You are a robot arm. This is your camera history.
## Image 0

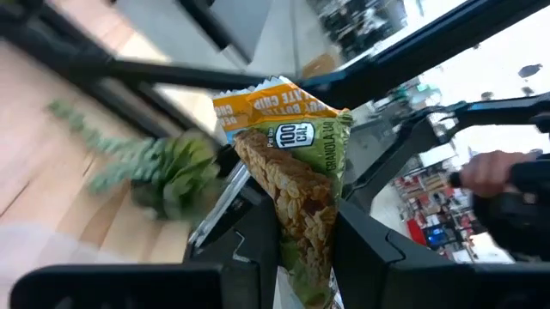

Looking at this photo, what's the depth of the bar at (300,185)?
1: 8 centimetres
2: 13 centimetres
1: 8 centimetres
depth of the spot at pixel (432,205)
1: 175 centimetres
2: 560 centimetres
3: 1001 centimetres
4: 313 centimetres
2: 560 centimetres
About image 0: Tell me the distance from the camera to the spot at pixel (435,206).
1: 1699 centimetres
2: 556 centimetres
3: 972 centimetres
2: 556 centimetres
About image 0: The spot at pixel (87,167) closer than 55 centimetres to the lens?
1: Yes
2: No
1: Yes
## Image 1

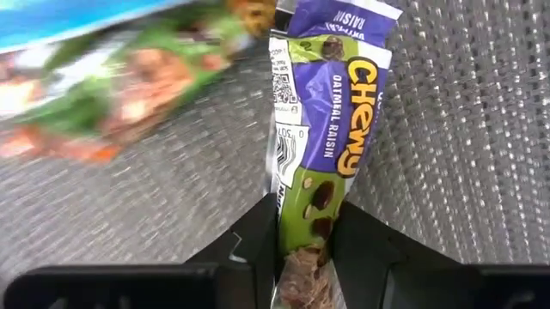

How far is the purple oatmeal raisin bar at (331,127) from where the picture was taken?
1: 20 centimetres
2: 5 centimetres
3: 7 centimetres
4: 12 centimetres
3: 7 centimetres
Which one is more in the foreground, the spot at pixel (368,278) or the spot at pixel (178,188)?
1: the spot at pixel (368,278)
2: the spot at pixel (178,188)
1: the spot at pixel (368,278)
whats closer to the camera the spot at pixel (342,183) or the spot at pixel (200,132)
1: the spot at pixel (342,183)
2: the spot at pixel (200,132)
1: the spot at pixel (342,183)
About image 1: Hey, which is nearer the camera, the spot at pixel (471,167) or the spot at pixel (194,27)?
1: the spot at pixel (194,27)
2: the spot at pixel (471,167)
1: the spot at pixel (194,27)
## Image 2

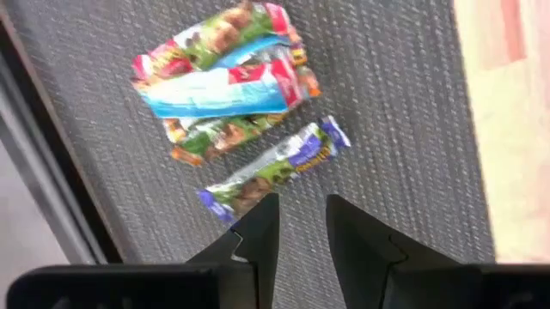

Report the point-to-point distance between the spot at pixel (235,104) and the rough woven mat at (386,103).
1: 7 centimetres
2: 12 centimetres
2: 12 centimetres
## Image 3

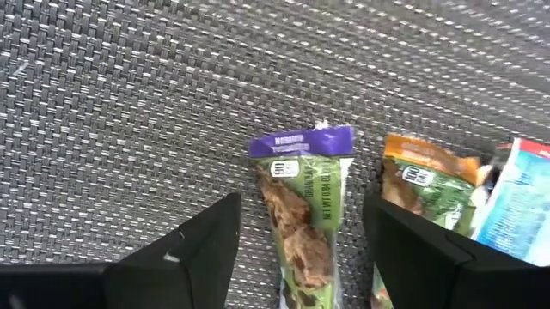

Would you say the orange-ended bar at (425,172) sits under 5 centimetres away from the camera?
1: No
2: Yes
1: No
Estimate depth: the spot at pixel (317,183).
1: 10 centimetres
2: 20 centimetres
1: 10 centimetres
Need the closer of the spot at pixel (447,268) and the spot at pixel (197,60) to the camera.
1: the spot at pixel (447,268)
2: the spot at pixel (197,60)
1: the spot at pixel (447,268)
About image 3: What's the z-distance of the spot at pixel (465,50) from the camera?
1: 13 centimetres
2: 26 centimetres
1: 13 centimetres
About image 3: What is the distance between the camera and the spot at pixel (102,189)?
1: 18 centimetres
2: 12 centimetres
2: 12 centimetres
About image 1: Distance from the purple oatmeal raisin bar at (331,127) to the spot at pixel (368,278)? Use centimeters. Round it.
4 centimetres
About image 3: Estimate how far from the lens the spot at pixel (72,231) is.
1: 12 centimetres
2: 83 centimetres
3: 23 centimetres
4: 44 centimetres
1: 12 centimetres
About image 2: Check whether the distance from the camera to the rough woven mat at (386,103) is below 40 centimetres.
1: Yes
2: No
1: Yes
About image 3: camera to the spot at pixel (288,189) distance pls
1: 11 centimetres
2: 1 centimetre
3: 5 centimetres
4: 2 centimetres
1: 11 centimetres
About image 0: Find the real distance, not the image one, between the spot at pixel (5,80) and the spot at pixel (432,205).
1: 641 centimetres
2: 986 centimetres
1: 641 centimetres
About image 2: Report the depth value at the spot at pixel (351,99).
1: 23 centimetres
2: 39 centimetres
1: 23 centimetres
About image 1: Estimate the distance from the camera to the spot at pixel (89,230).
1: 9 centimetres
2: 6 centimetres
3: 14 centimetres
3: 14 centimetres
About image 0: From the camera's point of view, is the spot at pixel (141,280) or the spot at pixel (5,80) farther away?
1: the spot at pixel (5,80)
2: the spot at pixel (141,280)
1: the spot at pixel (5,80)
